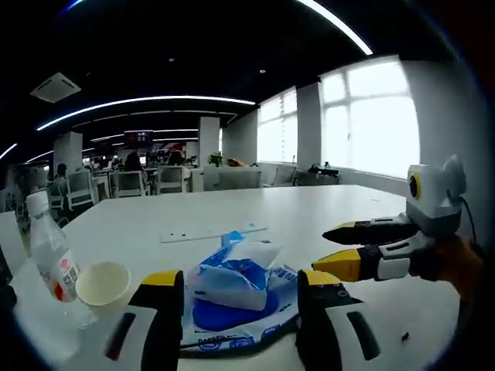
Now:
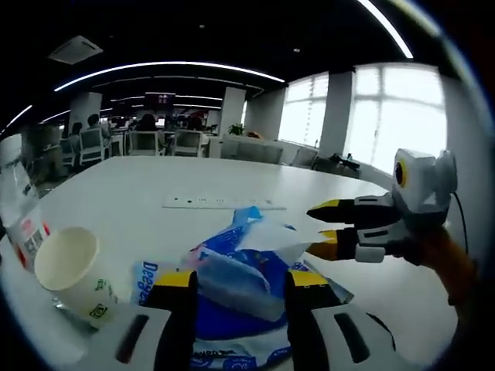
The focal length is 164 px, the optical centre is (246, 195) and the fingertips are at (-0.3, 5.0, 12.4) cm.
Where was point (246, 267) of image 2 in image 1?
[231, 272]
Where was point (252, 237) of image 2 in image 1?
[234, 252]
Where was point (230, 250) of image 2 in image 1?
[219, 263]
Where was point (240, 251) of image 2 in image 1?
[226, 262]
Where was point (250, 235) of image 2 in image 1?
[233, 251]
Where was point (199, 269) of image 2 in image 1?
[200, 280]
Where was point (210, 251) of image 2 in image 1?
[206, 266]
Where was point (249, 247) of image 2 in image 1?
[232, 259]
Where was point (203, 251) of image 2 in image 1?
[201, 267]
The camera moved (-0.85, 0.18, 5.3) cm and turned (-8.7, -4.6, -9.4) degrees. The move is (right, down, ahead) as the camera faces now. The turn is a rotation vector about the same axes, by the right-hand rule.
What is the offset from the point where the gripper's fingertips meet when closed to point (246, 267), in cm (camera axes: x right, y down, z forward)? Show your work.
Same point in image 1: (231, 272)
Lens distortion: too large to triangulate
Estimated depth ≈ 12.1 cm
Right of the camera ≈ 0.0 cm
Down from the camera ≈ 5.7 cm
From the fingertips = (right, down, depth) - fingertips = (0.0, 5.7, 12.1) - (-0.3, 5.0, 12.4) = (0.3, 0.7, -0.3) cm
Would the fingertips close on that exact spot? yes
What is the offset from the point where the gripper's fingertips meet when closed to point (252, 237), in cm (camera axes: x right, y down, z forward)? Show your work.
Same point in image 1: (234, 252)
Lens distortion: too large to triangulate
Estimated depth ≈ 14.6 cm
Right of the camera ≈ 0.6 cm
Down from the camera ≈ 3.9 cm
From the fingertips = (right, down, depth) - fingertips = (0.6, 3.9, 14.6) - (-0.3, 5.0, 12.4) = (0.9, -1.1, 2.2) cm
Would the fingertips close on that exact spot? no
